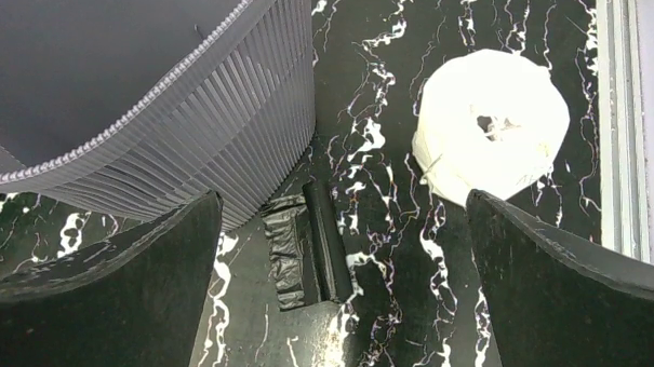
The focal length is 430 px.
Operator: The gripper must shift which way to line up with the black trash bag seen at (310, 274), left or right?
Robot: Left.
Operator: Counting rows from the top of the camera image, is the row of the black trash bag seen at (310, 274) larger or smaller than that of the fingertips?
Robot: Larger.
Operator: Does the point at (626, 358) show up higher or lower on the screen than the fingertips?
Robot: Lower.
